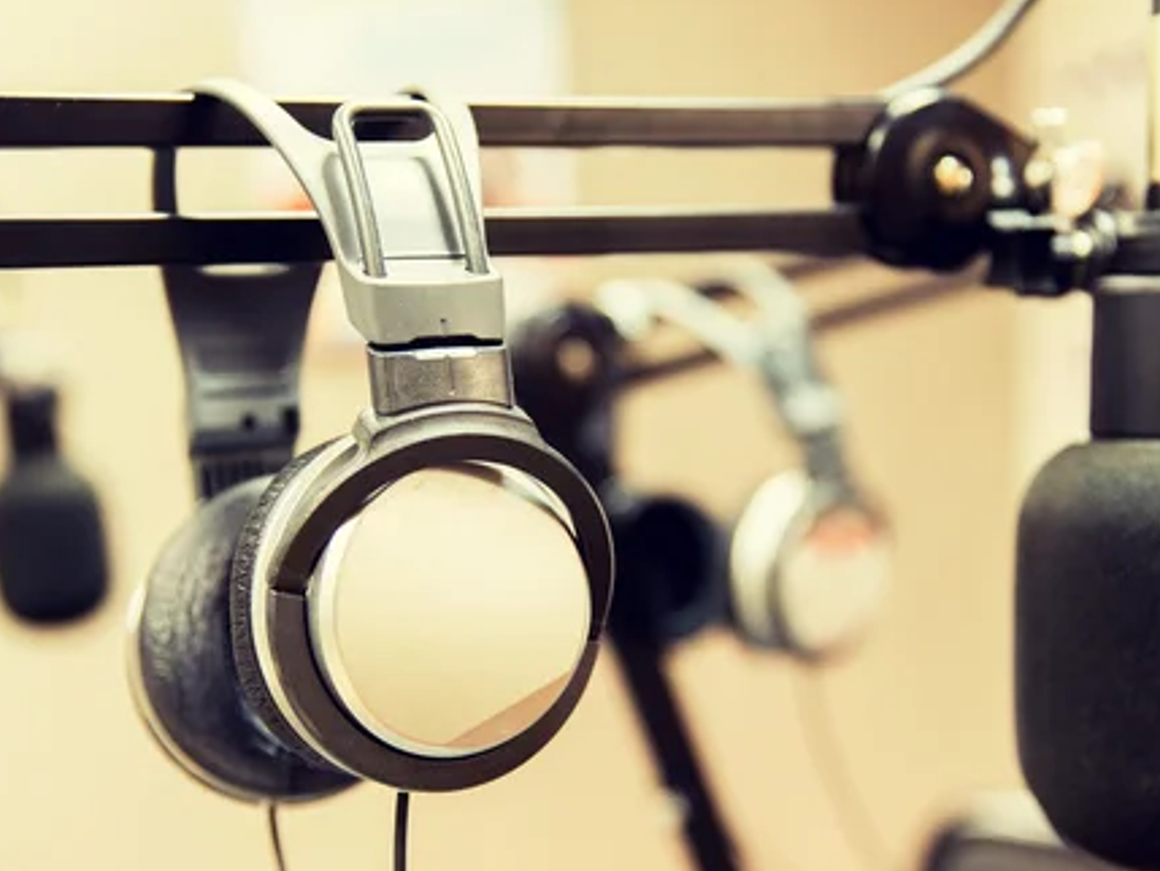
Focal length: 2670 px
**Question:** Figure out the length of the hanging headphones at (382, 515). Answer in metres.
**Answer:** 0.182 m

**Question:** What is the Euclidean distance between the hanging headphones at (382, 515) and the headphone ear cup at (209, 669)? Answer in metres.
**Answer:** 0.138 m

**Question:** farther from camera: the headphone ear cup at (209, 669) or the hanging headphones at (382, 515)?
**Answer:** the headphone ear cup

